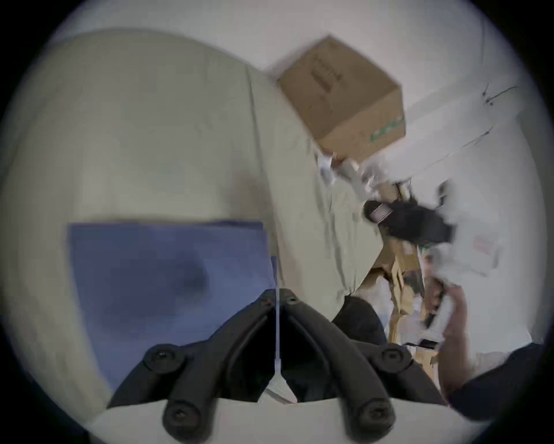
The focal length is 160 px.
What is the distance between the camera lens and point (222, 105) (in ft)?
0.999

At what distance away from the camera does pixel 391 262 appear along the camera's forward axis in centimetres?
106.8

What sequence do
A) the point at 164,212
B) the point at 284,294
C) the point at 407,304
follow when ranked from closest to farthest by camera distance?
1. the point at 284,294
2. the point at 164,212
3. the point at 407,304

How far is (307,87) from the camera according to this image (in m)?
0.688

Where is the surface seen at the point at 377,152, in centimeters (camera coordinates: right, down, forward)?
(67.9, -48.0, 91.8)

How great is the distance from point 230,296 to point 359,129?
0.852m

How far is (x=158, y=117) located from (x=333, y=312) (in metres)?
0.494

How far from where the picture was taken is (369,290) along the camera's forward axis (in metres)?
0.610

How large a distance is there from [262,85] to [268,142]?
18.35 inches

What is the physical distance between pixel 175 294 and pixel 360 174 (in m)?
1.024

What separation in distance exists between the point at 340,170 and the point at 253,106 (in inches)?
23.99

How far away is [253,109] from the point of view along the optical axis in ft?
1.299

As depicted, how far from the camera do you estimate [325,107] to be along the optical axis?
2.119 feet

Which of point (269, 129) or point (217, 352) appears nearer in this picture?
point (217, 352)

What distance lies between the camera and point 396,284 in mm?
1127

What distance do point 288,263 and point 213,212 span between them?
0.146 metres

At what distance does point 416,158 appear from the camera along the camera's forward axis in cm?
201.7

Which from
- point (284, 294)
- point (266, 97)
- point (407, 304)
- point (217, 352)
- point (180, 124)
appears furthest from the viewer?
point (407, 304)

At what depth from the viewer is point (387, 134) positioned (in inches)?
28.78

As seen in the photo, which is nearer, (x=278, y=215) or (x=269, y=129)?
(x=278, y=215)

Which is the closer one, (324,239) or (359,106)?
(324,239)

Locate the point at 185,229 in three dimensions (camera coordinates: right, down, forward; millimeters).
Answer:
(-103, 7, 166)

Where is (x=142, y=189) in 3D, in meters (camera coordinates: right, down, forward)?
(-0.155, -0.038, 0.144)
